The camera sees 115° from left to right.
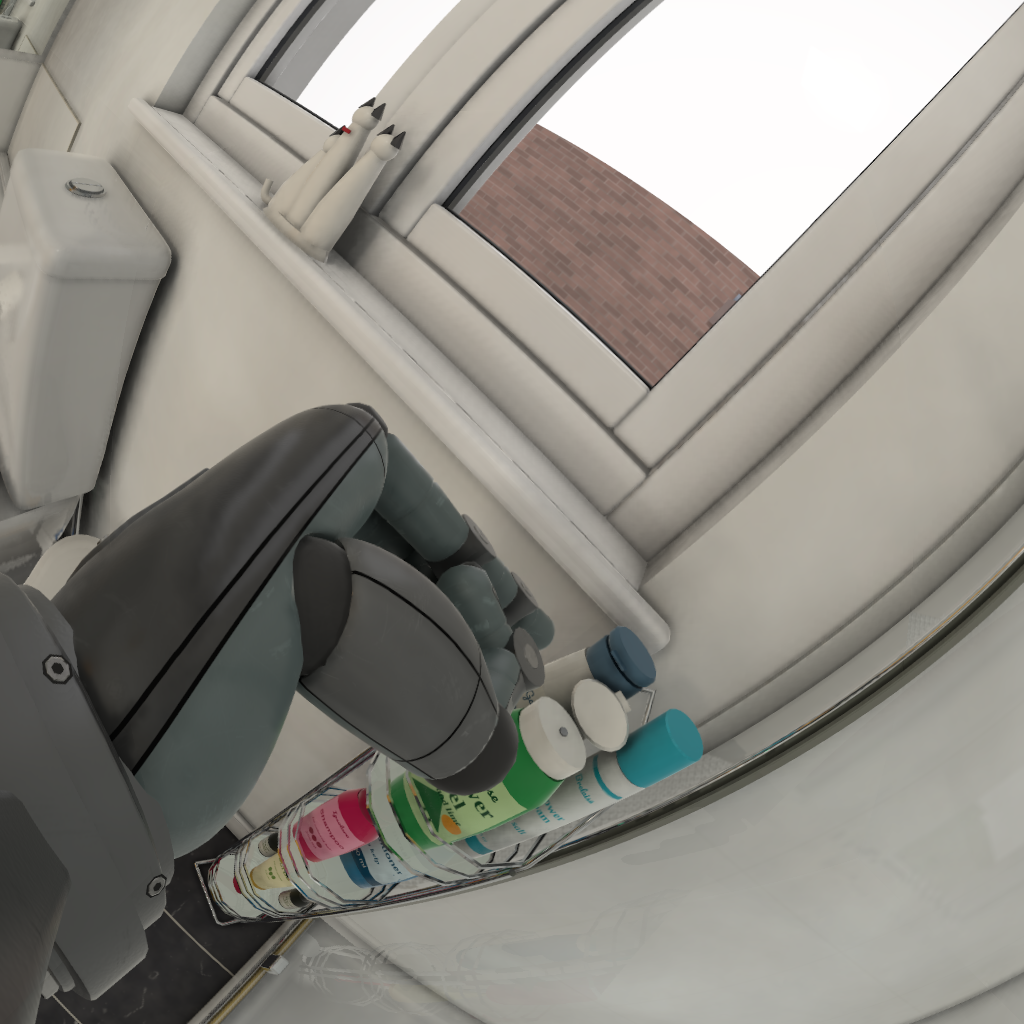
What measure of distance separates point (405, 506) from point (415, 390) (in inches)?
9.01

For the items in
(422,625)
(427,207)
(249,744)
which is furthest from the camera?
(427,207)

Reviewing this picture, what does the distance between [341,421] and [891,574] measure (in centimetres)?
35.5

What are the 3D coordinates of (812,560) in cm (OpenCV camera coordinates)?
(20.6, 3.3, 30.8)

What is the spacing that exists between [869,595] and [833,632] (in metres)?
0.038

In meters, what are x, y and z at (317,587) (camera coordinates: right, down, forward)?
(-0.033, 0.013, 0.082)

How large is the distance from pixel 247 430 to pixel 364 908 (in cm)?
50.3

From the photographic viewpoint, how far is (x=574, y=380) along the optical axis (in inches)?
15.76

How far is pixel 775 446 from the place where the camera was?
1.141ft

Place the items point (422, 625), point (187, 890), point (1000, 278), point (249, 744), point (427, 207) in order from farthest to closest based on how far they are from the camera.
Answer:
point (187, 890) → point (427, 207) → point (1000, 278) → point (422, 625) → point (249, 744)

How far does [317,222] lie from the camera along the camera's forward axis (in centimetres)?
37.2

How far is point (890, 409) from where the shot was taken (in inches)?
10.39

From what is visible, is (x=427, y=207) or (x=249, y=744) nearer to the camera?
(x=249, y=744)

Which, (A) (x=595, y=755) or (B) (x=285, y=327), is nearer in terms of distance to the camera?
(A) (x=595, y=755)

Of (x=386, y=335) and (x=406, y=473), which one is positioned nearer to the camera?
(x=406, y=473)

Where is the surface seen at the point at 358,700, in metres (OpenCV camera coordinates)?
(-0.028, 0.034, 0.086)

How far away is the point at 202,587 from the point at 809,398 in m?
0.386

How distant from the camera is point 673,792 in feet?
1.150

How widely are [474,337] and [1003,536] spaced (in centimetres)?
43.7

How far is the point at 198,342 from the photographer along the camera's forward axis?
0.470m

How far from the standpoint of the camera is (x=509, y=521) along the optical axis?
0.385 metres

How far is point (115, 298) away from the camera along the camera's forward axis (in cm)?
41.4

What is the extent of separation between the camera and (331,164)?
1.170ft
